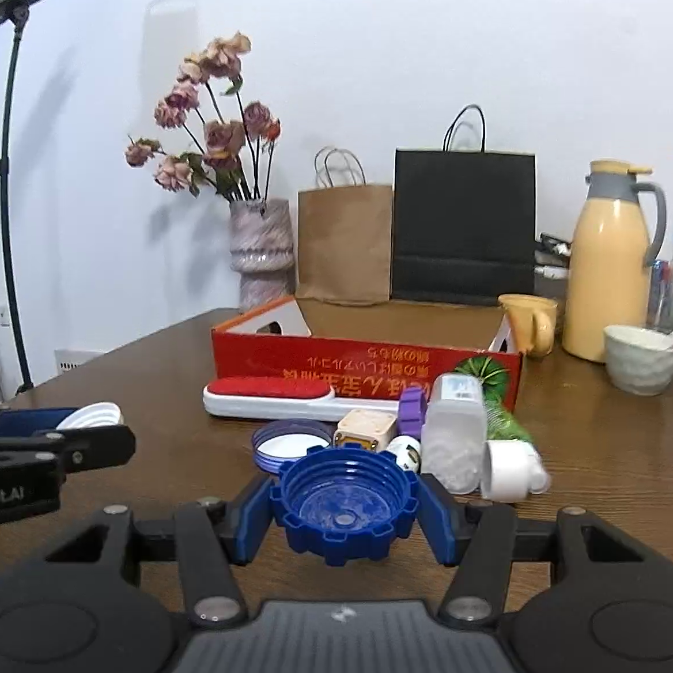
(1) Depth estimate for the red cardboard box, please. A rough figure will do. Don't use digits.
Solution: four hundred seven millimetres
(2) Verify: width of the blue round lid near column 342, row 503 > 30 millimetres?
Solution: yes
